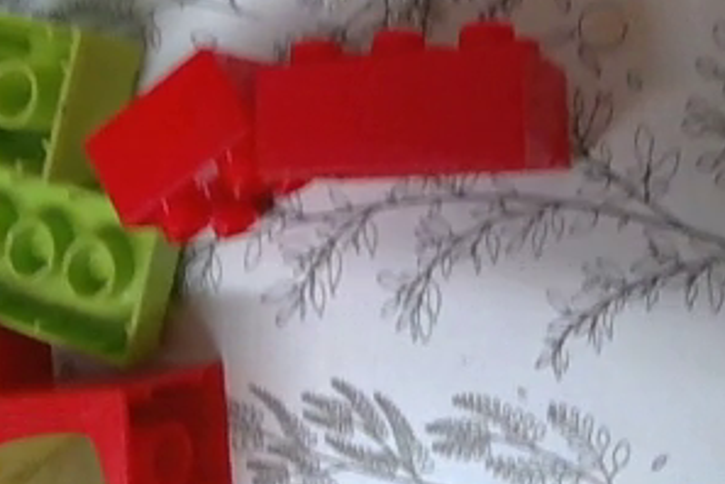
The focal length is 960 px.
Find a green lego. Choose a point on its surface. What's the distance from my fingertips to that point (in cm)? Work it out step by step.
Where the fingertips would meet: at (490, 472), depth ≈ 9.3 cm
Green lego: at (35, 255), depth ≈ 20.4 cm
Forward = object depth − fingertip depth = 20.4 − 9.3 = 11.1 cm
Right of the fingertips ≈ -9.6 cm
Down from the fingertips ≈ -0.4 cm
Distance = √(forward² + right² + down²) = √(11.1² + (-9.6)² + (-0.4)²) = 14.7 cm
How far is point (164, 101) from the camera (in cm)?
17.0
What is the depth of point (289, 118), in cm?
16.2
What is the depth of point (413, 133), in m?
0.15
